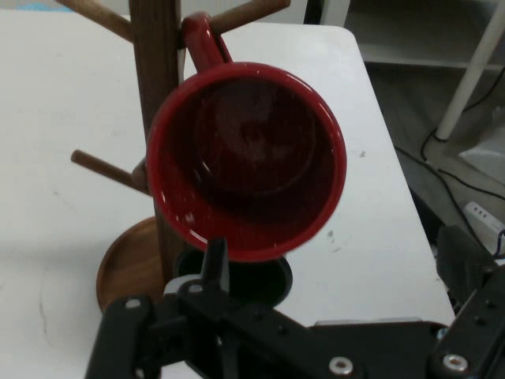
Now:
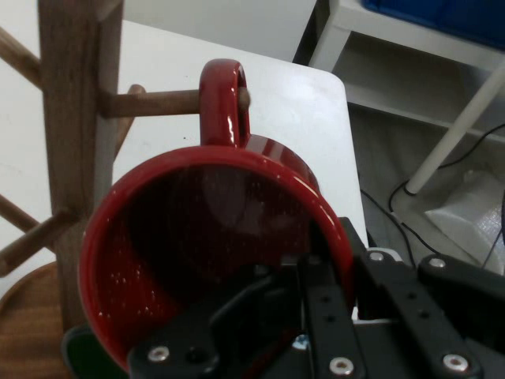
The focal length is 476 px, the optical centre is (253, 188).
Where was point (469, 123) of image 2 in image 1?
[486, 58]
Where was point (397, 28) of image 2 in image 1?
out of view
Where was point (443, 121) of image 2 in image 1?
[459, 63]
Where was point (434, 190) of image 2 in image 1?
[464, 133]
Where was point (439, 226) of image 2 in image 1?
[475, 165]
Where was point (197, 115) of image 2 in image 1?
hidden
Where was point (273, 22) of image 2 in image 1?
out of view
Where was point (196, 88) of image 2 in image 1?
hidden
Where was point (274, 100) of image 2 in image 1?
[291, 60]
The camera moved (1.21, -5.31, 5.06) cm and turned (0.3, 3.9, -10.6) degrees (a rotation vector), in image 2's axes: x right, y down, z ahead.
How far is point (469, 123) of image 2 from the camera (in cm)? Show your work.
Same point in image 1: (486, 58)
Lens distortion: small
Corrected for the turn = (486, 58) rotated by (-0.3, -3.9, 10.6) degrees = (466, 105)
Parallax in y = 105 - 123 = -18 px
Pixels from centre = 105 - 188 = -83 px
Depth = (focal length * move down - pixels from centre * move ahead) / parallax = (476 * (-5.31) - (-83) * 5.06) / (-18) = (-2527.56 - (-419.98)) / (-18) = -2107.58 / (-18) = 117.1 cm
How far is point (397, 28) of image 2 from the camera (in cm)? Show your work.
Same point in image 1: out of view, so can't triangulate
Depth ~ 107.9 cm
